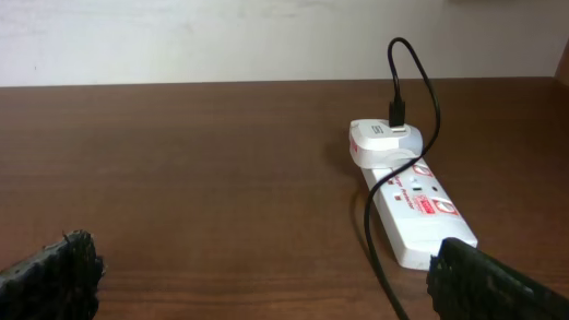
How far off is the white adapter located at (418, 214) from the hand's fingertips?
25.0 centimeters.

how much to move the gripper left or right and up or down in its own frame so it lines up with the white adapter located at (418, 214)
12.8 centimeters to the right, 12.7 centimeters down.

